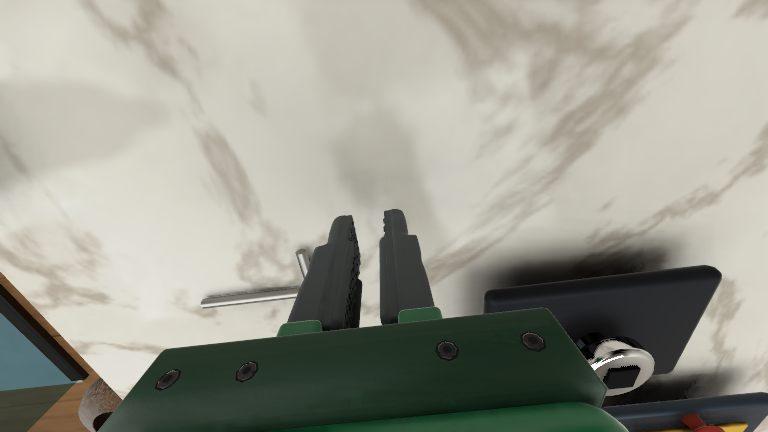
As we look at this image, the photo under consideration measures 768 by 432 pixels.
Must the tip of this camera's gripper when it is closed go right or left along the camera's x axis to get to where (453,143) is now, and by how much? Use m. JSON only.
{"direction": "right", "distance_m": 0.051}

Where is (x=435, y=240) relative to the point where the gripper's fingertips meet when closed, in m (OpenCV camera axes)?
(0.045, 0.008, 0.049)

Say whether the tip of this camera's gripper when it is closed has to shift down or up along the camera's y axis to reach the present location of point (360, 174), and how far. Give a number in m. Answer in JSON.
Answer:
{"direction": "up", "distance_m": 0.038}

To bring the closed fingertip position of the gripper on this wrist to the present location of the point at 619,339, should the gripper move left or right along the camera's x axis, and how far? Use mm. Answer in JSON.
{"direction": "right", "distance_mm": 163}

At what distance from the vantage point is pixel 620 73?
0.508ft

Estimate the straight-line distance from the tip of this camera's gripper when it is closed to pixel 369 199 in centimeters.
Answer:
4.0

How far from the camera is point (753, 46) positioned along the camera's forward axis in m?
0.150

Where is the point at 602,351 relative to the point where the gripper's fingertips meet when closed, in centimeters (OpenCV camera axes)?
(15.0, 7.8, 2.4)

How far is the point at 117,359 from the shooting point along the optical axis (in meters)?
0.252

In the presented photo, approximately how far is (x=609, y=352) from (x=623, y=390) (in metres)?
0.041

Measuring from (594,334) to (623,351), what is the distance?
0.087ft

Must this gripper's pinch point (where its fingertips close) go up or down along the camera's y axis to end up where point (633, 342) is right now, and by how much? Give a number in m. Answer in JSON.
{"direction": "down", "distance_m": 0.073}

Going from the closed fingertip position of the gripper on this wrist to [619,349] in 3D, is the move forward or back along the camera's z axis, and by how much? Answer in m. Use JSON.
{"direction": "forward", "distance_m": 0.021}

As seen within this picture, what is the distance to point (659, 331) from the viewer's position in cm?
20.2

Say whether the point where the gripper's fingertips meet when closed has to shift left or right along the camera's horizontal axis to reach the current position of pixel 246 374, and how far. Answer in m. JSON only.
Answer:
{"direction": "left", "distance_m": 0.022}

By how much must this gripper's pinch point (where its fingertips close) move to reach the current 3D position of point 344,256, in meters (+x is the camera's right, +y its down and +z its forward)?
(-0.009, 0.006, -0.041)

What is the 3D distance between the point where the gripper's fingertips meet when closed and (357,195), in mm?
41

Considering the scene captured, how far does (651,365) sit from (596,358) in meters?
0.036

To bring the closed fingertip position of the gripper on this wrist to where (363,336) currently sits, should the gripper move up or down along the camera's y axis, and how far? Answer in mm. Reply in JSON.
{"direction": "down", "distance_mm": 18}

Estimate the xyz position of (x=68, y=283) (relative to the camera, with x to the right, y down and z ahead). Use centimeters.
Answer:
(-24.8, 5.3, 21.2)
